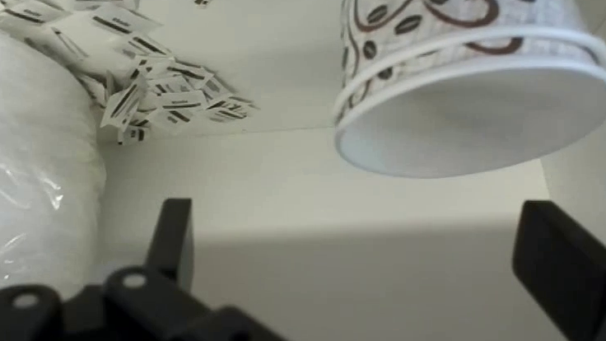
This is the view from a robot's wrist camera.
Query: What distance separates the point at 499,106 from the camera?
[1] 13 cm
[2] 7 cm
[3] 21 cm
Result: 3
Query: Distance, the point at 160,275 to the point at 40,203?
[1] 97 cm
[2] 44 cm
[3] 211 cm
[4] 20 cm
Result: 4
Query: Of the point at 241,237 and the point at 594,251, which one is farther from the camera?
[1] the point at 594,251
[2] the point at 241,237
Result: 2
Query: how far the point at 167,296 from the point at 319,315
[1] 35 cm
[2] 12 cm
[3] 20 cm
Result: 1
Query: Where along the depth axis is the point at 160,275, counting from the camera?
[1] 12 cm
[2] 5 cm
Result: 1
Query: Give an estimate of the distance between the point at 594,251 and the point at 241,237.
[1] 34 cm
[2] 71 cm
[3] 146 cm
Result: 1
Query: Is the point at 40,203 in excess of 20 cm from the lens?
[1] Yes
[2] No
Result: 1
